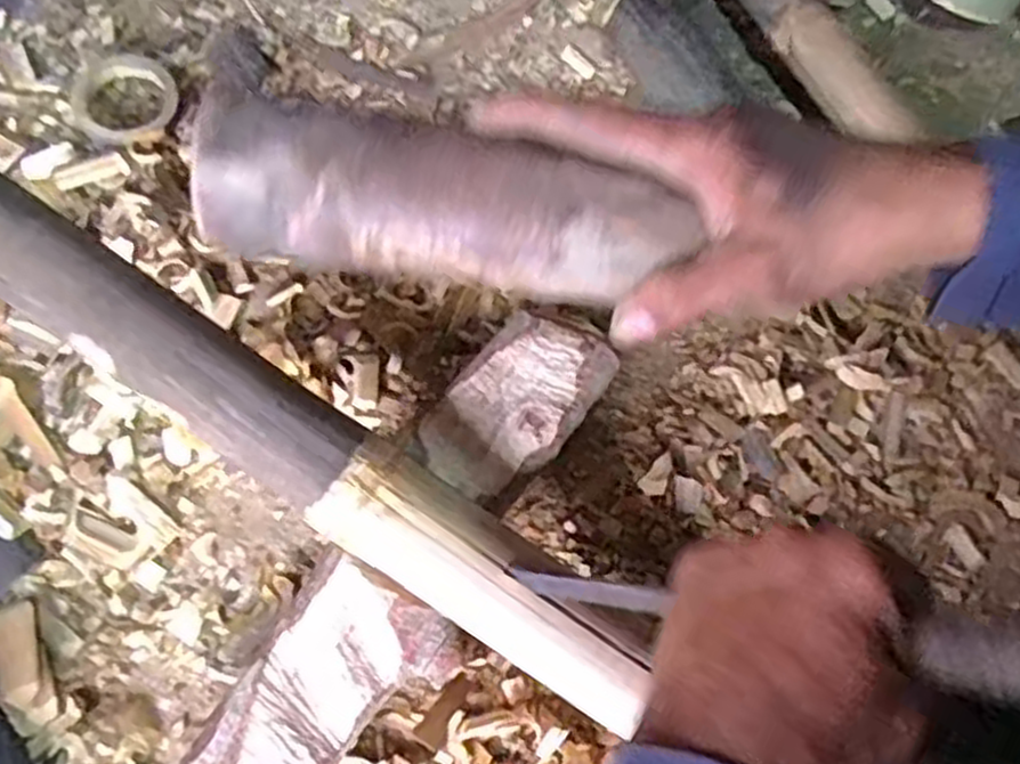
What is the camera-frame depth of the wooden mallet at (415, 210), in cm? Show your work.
Edge pixels: (192, 168), (703, 243)
True size parallel to the image plane ≈ 20.9 cm
Size in the image = √((703 − 192)² + (243 − 168)²) = 516 px
Focal length ≈ 890 px
Depth = focal length × true size / size in the image = 890 × 20.9 / 516 = 36.0 cm
